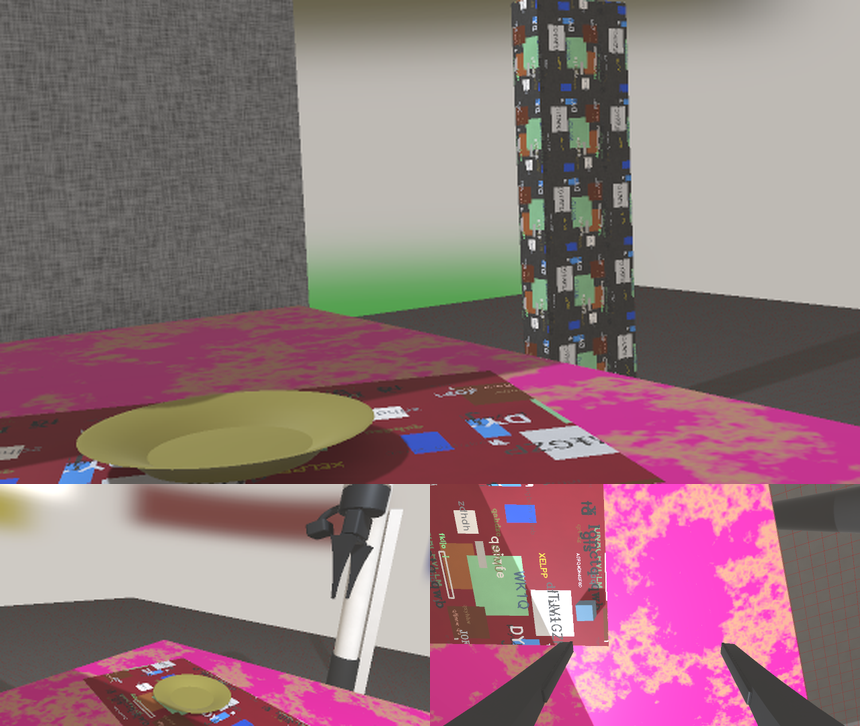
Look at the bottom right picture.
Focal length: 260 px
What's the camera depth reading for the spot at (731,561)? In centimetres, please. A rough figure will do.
34
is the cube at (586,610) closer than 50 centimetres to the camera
Yes
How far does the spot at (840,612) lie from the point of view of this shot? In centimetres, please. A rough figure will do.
110
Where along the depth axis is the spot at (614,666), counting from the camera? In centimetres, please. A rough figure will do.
39
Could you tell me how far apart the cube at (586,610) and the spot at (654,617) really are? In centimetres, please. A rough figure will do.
10
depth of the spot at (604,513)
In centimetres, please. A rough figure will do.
33
